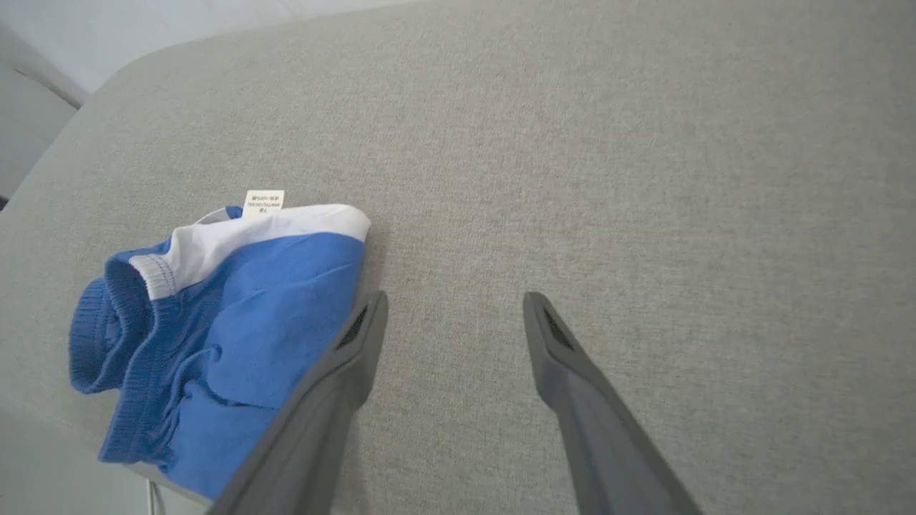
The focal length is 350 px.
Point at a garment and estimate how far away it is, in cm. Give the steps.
Pixel: (211, 313)
Edges: (101, 460), (285, 210)
Apparent span = √((285 - 101)² + (460 - 210)²) = 310 px
True span ≈ 17.2 cm
Depth = focal length × true span / apparent span = 350 × 17.2 / 310 = 19.4 cm
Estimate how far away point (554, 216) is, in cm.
20.5
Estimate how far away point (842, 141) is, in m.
0.193
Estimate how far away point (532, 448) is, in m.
0.172
